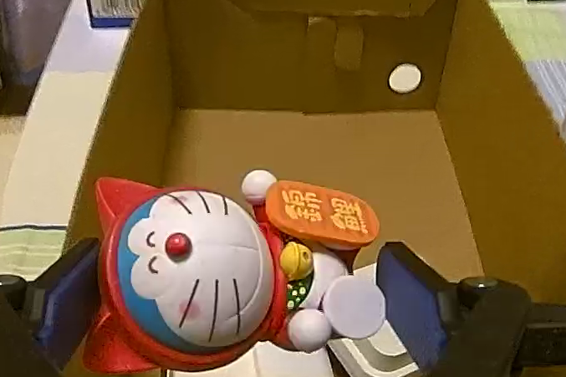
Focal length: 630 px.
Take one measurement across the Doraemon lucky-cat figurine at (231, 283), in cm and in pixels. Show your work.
Real size ≈ 3.7 cm
Edge pixels: (227, 197), (235, 359)
Size in pixels = √((235 - 227)² + (359 - 197)²) = 162 px
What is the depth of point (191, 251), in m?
0.13
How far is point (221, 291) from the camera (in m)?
0.13
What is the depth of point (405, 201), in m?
0.41
